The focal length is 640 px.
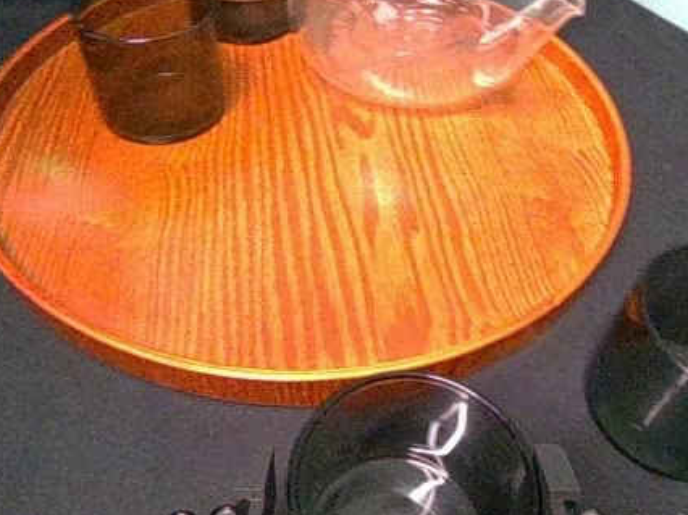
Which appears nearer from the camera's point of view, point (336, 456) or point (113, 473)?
point (336, 456)

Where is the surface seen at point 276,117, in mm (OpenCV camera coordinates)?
(-36, -76, 351)

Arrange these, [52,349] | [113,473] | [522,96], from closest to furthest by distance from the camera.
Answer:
[113,473] → [52,349] → [522,96]

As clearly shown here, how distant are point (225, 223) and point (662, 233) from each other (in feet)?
0.685

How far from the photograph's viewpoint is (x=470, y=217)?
0.300m

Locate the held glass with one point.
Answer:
(412,489)

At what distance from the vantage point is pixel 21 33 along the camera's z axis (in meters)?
0.407

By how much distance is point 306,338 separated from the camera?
0.831ft

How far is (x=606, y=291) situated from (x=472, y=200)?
0.249 feet

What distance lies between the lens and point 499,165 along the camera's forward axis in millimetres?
327

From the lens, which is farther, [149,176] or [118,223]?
[149,176]

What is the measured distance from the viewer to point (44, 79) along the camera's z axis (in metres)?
0.366

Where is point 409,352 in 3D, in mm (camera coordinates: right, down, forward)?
(26, 38, 249)

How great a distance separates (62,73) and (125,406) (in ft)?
0.727

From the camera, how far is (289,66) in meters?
0.383

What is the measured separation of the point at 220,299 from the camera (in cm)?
26.5

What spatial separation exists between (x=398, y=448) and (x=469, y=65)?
20.7 cm

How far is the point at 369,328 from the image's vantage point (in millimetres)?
257
